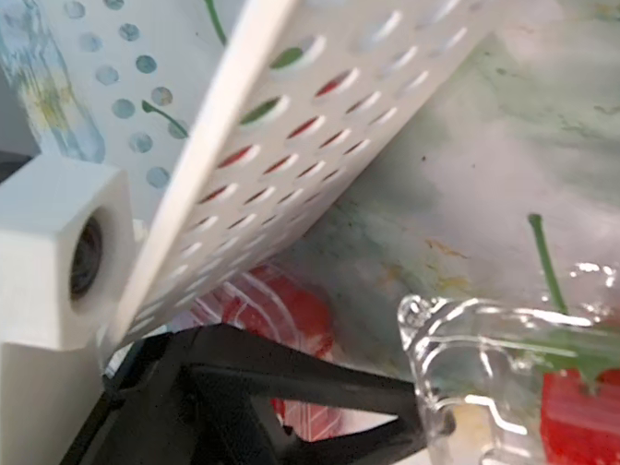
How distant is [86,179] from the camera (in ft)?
0.44

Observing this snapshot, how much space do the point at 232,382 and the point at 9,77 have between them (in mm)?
128

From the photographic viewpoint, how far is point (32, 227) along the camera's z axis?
0.12 m

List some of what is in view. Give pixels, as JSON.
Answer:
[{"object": "perforated basket", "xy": [305, 22]}]

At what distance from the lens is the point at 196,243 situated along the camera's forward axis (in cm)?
13.7

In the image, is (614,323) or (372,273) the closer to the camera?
(614,323)

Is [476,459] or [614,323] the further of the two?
[476,459]

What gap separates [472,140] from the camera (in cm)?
15.1

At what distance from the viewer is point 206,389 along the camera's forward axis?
0.19 m

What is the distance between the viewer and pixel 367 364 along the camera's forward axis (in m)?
0.22

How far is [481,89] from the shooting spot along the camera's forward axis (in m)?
0.14

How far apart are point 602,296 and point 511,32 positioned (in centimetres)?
5.9

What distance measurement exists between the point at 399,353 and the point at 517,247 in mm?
64

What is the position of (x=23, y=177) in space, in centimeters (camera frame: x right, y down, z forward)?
(-5.9, -1.1, 13.3)

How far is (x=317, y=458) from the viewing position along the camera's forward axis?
197 mm

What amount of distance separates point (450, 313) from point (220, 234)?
7.1 cm

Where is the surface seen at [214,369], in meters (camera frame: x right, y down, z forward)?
(-0.027, 0.037, 0.190)
